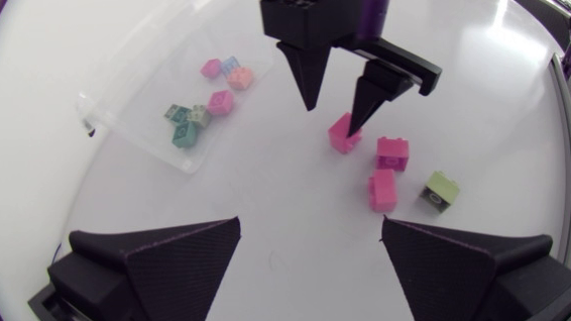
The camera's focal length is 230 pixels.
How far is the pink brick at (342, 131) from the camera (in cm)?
23.8
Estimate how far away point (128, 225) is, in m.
0.280
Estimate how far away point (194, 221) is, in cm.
25.6
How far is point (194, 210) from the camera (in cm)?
26.3
